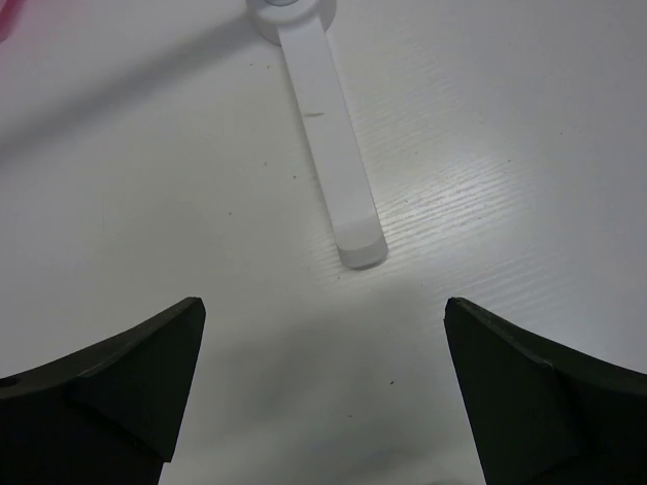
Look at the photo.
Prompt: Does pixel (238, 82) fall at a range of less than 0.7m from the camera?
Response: yep

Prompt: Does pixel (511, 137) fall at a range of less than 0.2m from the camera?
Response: nope

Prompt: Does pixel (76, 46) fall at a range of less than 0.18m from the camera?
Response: nope

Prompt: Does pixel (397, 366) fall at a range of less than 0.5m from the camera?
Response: yep

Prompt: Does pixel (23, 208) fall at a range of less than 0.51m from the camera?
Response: yep

